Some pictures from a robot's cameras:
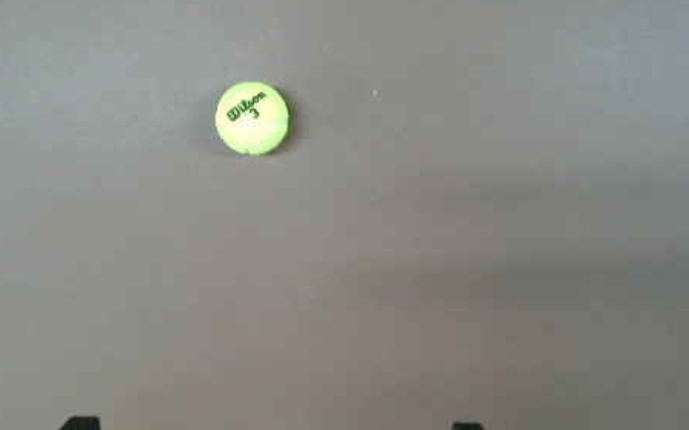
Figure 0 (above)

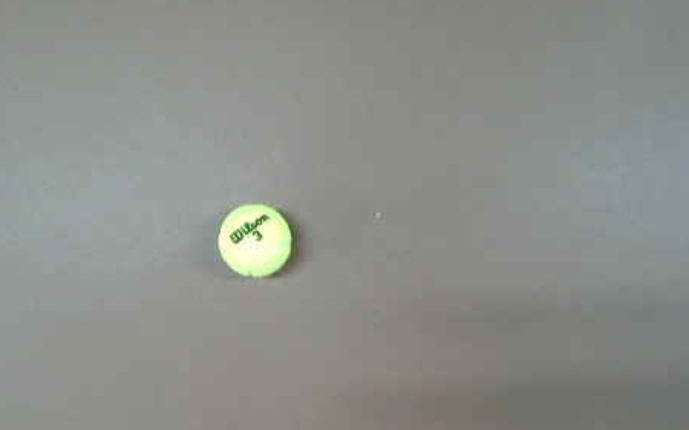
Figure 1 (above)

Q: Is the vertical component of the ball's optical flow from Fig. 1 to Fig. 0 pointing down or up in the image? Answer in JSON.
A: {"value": "up"}
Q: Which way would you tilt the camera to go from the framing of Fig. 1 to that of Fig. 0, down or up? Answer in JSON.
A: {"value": "down"}
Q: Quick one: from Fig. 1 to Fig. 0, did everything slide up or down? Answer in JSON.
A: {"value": "up"}
